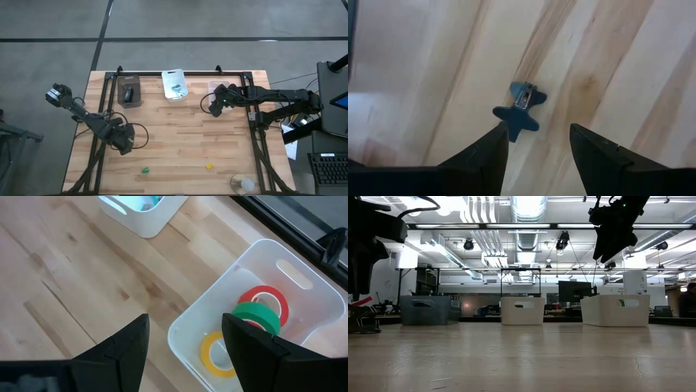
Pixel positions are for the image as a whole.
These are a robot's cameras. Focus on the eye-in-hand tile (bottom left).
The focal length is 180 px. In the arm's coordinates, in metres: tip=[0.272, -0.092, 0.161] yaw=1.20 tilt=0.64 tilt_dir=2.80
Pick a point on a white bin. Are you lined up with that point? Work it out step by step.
White bin: pixel (191, 321)
Spot straight below the gripper: (182, 336)
Offset right in the picture ≈ 0.014 m
Offset up in the picture ≈ 0.024 m
Picture right, in the arm's axes = (cos(yaw), sin(yaw)) = (cos(1.20), sin(1.20)) = (0.362, 0.932)
Picture up, in the arm's axes = (-sin(yaw), cos(yaw)) = (-0.932, 0.362)
Move = offset right * picture right + offset up * picture up = 0.014 * (0.362, 0.932) + 0.024 * (-0.932, 0.362) = (-0.017, 0.022) m
Target = tip + move = (0.272, -0.092) + (-0.017, 0.022) = (0.255, -0.070) m
Distance to move = sqrt((-0.017)^2 + 0.022^2) = 0.028 m
Lined up (within 0.02 m)? 0.028 >= 0.02, so no
